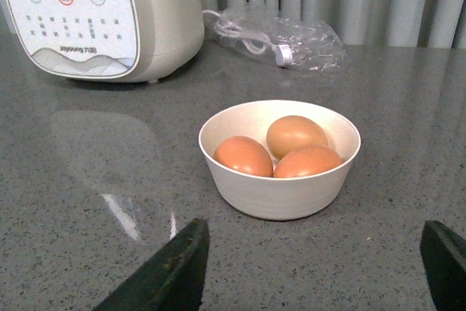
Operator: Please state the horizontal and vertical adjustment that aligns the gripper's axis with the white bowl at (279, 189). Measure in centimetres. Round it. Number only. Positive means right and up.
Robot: -1, -7
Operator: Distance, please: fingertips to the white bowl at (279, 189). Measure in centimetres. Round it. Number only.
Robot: 13
